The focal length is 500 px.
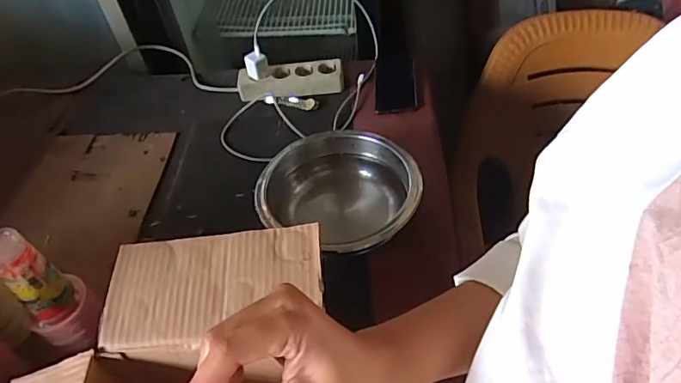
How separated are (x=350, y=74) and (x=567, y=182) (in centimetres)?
77.3

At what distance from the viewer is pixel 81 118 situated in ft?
3.152

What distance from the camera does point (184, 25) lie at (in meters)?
1.174

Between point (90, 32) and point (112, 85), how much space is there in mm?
169

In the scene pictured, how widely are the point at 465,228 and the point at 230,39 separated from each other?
2.344 ft

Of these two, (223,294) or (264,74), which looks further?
(264,74)

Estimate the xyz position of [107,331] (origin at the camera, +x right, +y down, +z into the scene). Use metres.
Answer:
(-0.235, 0.142, 0.509)

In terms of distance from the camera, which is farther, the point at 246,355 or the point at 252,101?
the point at 252,101

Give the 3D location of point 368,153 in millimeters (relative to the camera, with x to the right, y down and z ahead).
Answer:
(43, -59, 784)

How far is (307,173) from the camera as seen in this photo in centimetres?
77.7

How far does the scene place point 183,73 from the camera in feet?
3.405

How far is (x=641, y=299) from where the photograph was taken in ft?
0.669

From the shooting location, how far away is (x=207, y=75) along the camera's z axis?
1.048 meters

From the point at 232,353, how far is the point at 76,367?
0.350 metres

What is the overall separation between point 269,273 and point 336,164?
1.010 ft

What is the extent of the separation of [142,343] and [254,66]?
572 mm

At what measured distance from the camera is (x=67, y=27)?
3.565 ft

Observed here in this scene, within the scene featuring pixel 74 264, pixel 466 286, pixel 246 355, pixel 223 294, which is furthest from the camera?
pixel 74 264

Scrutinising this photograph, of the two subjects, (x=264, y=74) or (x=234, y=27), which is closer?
(x=264, y=74)

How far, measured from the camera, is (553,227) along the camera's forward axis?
271 mm

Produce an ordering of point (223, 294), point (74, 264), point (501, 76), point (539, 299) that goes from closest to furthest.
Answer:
point (539, 299)
point (223, 294)
point (74, 264)
point (501, 76)

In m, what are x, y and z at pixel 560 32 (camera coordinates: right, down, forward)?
(0.473, -0.343, 1.086)

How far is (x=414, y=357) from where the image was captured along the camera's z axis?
0.296 meters
